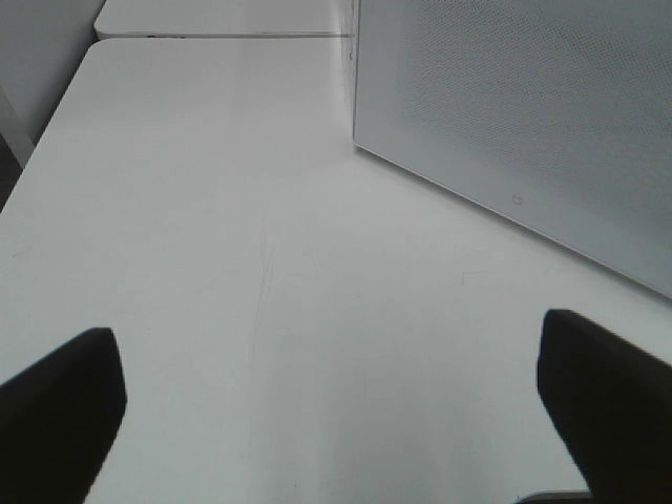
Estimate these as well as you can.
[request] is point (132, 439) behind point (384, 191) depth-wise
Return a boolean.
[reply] False
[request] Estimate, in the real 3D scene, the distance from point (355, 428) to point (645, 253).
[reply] ~26.3 centimetres.
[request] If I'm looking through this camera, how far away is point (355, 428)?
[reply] ~36.7 centimetres.
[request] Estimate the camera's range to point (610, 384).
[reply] ~9.5 centimetres.
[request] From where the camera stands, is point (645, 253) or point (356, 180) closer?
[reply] Point (645, 253).
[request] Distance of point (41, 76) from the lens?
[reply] ~60.7 centimetres.
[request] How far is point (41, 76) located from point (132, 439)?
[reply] ~45.1 centimetres.
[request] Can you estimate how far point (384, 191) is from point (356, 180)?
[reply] ~3.3 centimetres.
